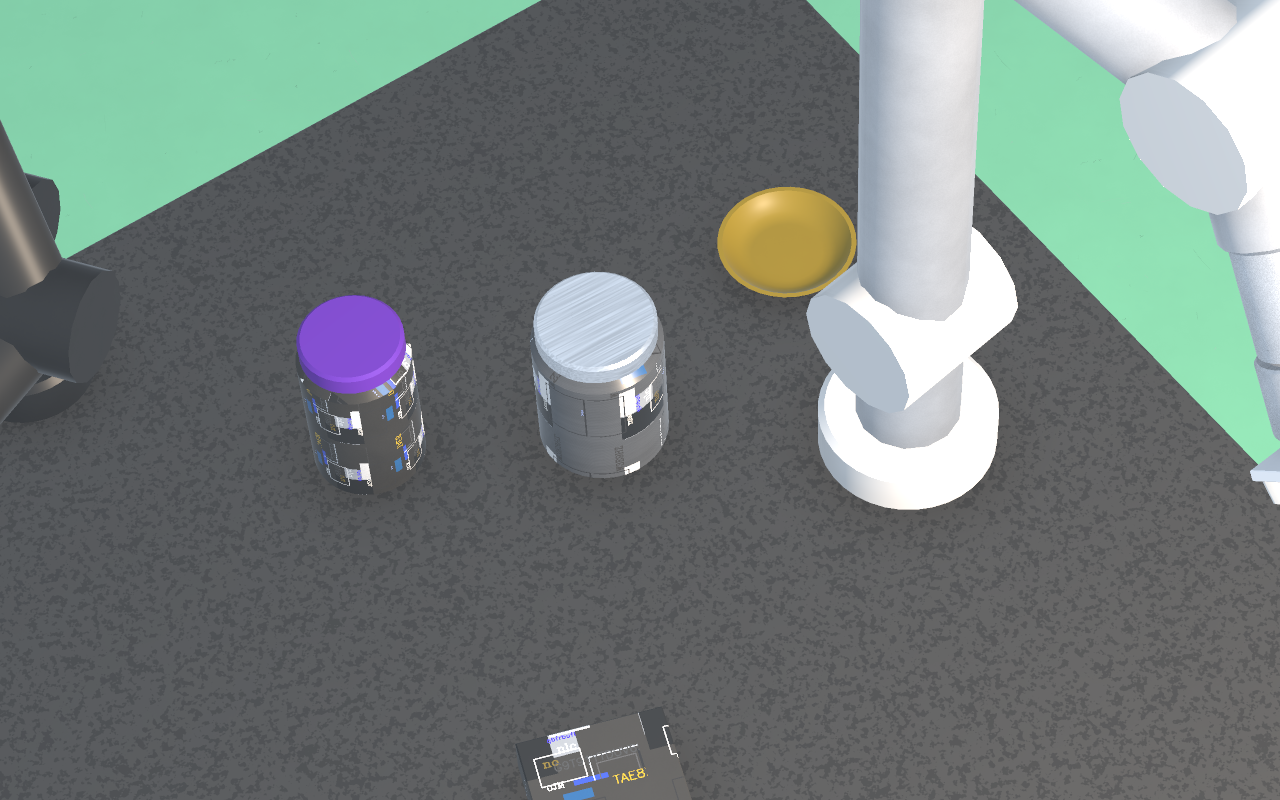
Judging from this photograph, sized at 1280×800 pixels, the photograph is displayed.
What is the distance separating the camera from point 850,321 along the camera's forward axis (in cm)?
200.0

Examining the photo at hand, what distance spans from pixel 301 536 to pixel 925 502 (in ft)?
1.200

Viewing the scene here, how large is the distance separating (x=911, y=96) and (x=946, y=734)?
1.287ft

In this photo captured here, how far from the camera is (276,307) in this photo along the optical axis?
2214mm

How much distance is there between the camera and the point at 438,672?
2060 millimetres

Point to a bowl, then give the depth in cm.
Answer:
(786,241), 222.2 cm

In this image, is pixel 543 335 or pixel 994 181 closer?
pixel 543 335

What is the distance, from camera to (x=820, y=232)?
2225mm

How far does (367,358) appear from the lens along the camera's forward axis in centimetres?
204.2

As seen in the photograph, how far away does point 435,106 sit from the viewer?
7.547 feet

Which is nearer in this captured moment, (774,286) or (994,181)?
(774,286)

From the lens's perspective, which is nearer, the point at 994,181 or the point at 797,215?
the point at 797,215

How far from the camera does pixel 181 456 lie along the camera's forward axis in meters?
2.153

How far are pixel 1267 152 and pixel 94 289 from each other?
613mm

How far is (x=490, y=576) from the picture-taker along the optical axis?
209.6 cm

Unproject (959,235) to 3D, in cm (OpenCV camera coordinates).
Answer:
(17.2, -8.9, 194.5)

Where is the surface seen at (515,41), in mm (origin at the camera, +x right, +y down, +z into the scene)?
(-80, -231, 2329)

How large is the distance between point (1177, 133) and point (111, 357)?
0.758m
